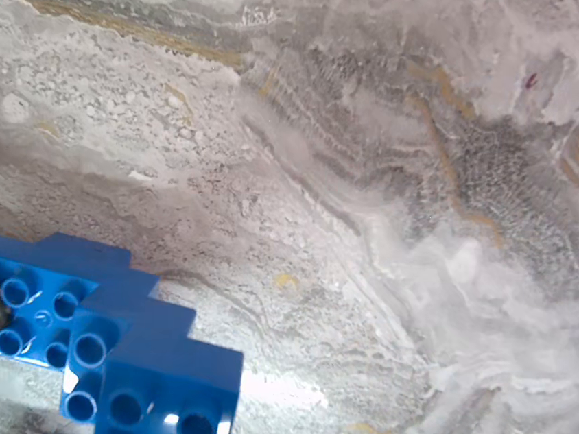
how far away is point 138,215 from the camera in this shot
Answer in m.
Approximately 0.172 m
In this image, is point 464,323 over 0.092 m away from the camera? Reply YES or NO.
YES
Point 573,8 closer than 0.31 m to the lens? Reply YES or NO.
YES
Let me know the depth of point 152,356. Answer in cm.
Approximately 10.5 cm
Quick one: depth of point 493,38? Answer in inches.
Approximately 6.8 in
